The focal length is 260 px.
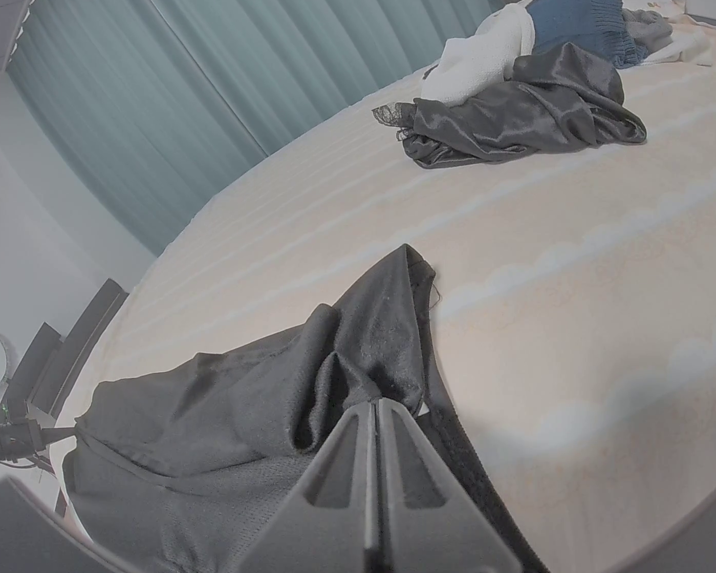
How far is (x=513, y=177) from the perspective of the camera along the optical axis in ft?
0.572

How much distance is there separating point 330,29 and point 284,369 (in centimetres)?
158.1

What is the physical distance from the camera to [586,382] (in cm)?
7.9

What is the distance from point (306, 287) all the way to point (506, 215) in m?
0.164

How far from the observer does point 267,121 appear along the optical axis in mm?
1355

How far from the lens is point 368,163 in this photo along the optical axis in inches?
13.72

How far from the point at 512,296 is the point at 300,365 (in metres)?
0.108

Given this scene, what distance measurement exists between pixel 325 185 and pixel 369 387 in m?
0.335

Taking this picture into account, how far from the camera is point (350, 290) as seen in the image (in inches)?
5.92

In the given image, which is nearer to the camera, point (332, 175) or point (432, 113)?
point (432, 113)

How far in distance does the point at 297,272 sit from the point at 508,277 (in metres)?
0.184

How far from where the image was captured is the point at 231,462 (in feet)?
0.387

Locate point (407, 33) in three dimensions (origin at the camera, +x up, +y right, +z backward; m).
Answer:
(1.259, 0.239, -0.979)

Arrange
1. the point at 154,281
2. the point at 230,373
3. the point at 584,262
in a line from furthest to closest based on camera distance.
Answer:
the point at 154,281 → the point at 230,373 → the point at 584,262

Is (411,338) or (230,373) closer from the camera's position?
(411,338)

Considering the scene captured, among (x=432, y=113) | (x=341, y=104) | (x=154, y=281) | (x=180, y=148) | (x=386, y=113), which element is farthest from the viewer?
(x=180, y=148)

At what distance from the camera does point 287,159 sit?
78.4 centimetres

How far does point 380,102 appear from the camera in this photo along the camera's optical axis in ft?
2.236

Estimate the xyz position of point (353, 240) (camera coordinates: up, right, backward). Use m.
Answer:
(0.040, -0.004, -0.234)

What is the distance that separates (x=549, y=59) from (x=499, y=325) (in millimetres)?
230

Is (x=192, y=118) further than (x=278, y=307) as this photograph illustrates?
Yes

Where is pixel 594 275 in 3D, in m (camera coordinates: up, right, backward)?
(0.003, 0.114, -0.101)

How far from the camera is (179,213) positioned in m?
1.843
